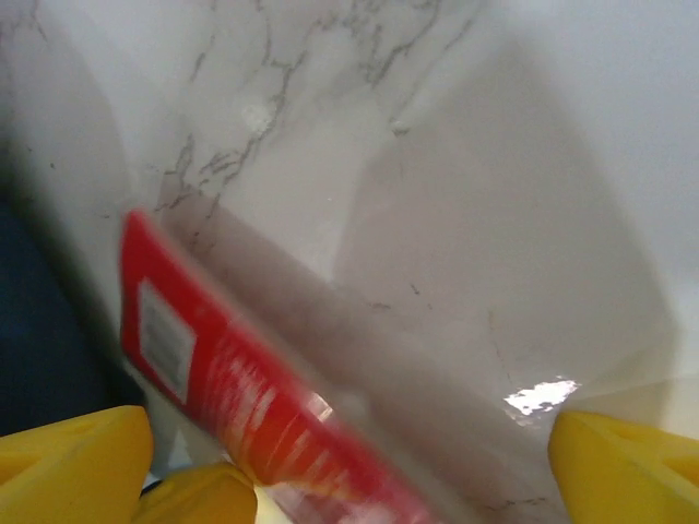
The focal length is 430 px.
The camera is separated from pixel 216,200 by 0.121m.
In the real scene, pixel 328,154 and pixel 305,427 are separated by 0.066m, point to point.
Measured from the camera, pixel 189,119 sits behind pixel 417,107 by 0.031m.
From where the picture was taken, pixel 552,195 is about 0.079m away.
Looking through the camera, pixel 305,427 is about 0.105m away.
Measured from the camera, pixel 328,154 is 0.099m away.
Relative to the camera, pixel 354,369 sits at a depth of 0.116m.
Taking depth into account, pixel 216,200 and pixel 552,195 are 0.086m apart.
